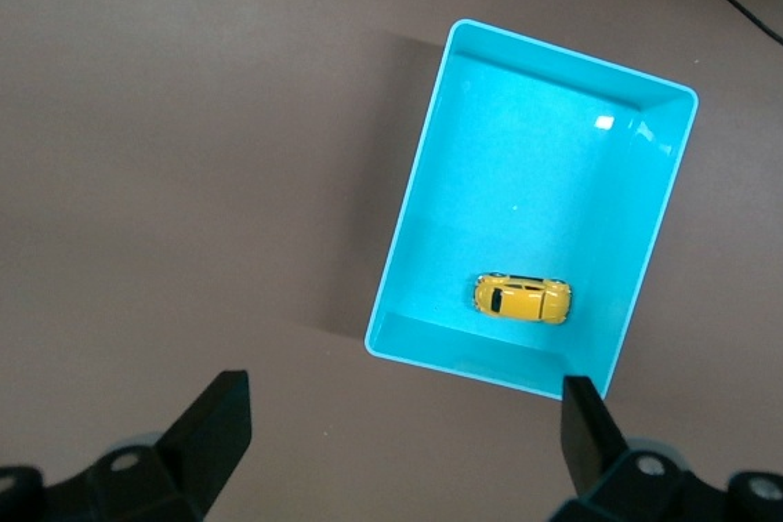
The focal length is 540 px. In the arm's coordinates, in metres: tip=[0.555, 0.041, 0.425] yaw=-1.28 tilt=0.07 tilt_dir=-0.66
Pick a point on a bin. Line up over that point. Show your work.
Bin: pixel (414, 218)
Going straight down, the gripper lands at: (409, 219)
Offset right in the image ≈ 0.007 m
Offset up in the image ≈ 0.000 m
Image right, in the arm's axes = (cos(yaw), sin(yaw)) = (cos(-1.28), sin(-1.28)) = (0.287, -0.958)
Image up, in the arm's axes = (-sin(yaw), cos(yaw)) = (0.958, 0.287)
Move = offset right × image right + offset up × image up = 0.007 × (0.287, -0.958) + 0.000 × (0.958, 0.287) = (0.002, -0.007) m
Target = tip + move = (0.555, 0.041) + (0.002, -0.007) = (0.557, 0.034) m
Distance to move = √(0.002² + (-0.007)²) = 0.007 m
Lined up before moving (within 0.02 m)? 0.007 < 0.02, so yes
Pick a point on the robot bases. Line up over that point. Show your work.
Robot bases: pixel (118, 484)
Going straight down, the gripper lands at: (409, 219)
Offset right in the image ≈ -0.054 m
Offset up in the image ≈ 0.010 m, after correcting for the viewing angle (in raw pixels, the point is below the landing spot)
Image right, in the arm's axes = (cos(yaw), sin(yaw)) = (cos(-1.28), sin(-1.28)) = (0.287, -0.958)
Image up, in the arm's axes = (-sin(yaw), cos(yaw)) = (0.958, 0.287)
Move = offset right × image right + offset up × image up = -0.054 × (0.287, -0.958) + 0.010 × (0.958, 0.287) = (-0.006, 0.055) m
Target = tip + move = (0.555, 0.041) + (-0.006, 0.055) = (0.549, 0.096) m
Distance to move = √((-0.006)² + 0.055²) = 0.055 m
Lined up before moving (within 0.02 m)? 0.055 ≥ 0.02, so no
